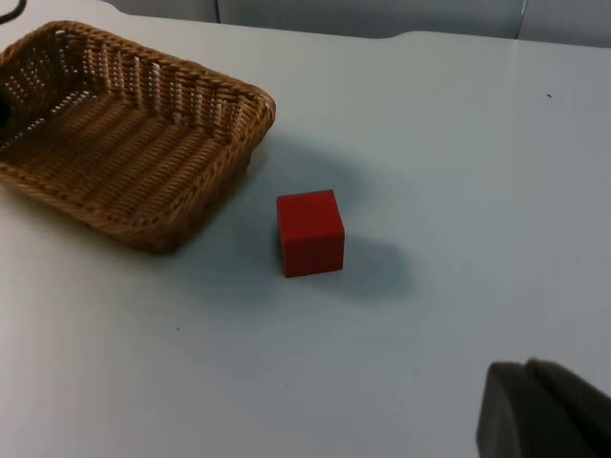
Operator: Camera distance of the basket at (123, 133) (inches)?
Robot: The depth is 24 inches.
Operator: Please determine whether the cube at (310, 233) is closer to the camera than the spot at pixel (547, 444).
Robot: no
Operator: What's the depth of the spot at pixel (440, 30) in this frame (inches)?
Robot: Estimated at 30 inches.
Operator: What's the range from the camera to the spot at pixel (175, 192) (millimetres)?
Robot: 556 millimetres.
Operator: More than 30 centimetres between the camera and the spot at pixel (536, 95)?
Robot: yes
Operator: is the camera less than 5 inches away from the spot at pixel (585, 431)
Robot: yes
